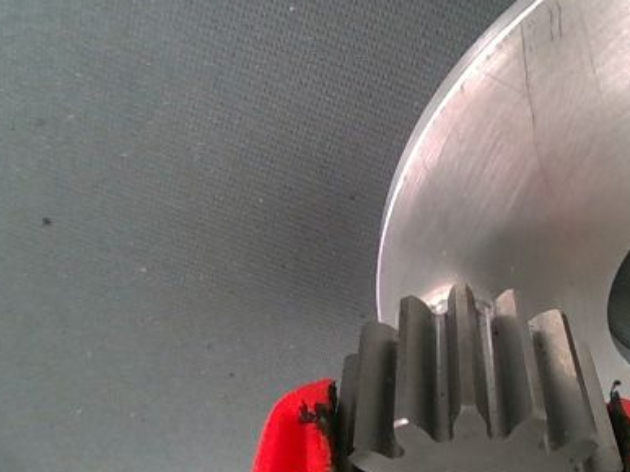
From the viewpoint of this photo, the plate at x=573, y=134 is 4.0 inches away.
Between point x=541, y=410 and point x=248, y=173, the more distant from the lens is point x=248, y=173.
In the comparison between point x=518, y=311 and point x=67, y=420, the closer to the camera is point x=518, y=311.
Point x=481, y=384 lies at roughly 3.1 inches from the camera.
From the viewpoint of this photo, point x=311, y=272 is 5.0 inches away.
